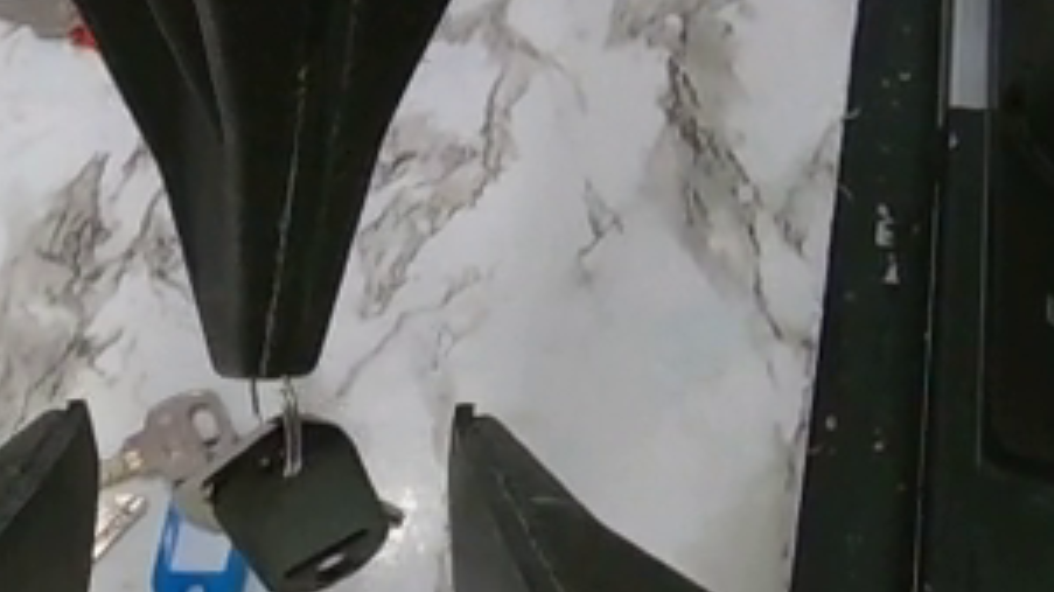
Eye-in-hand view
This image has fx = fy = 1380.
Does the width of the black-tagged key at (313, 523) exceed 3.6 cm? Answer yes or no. no
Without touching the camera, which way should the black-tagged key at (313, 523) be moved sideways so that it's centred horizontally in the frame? right
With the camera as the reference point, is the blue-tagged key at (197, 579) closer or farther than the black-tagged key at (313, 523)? farther
